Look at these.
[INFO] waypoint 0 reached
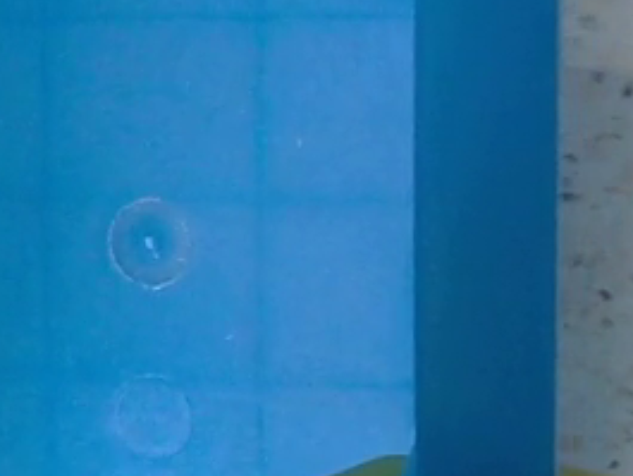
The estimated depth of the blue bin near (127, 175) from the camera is 18.1 centimeters.
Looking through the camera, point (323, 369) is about 17.7 centimeters away.
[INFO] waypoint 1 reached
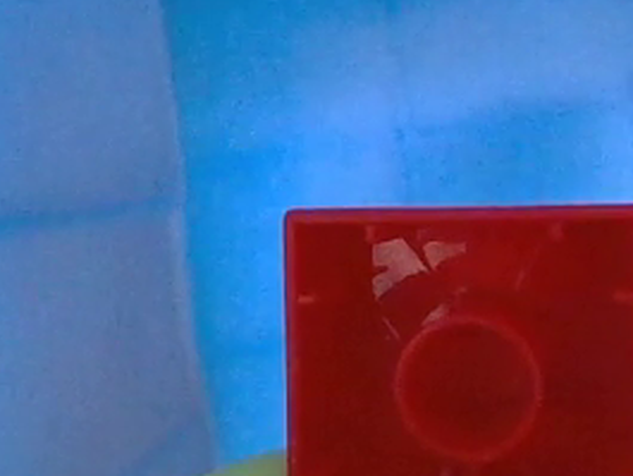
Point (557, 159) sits 15.6 centimeters from the camera.
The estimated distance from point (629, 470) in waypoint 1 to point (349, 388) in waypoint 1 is 2.4 centimeters.
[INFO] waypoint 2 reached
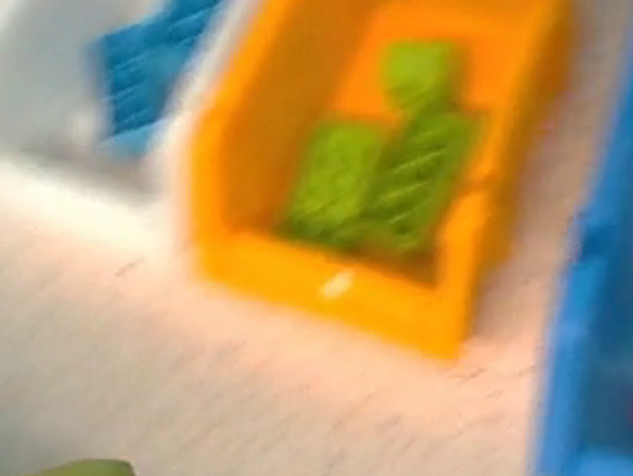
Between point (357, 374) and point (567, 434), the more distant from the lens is point (357, 374).
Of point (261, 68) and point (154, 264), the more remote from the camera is point (154, 264).
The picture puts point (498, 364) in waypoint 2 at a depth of 38.9 centimeters.
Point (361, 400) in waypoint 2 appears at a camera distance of 40.0 centimeters.
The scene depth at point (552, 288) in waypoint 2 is 39.4 centimeters.
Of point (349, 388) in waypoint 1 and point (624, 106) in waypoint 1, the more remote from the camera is point (624, 106) in waypoint 1.
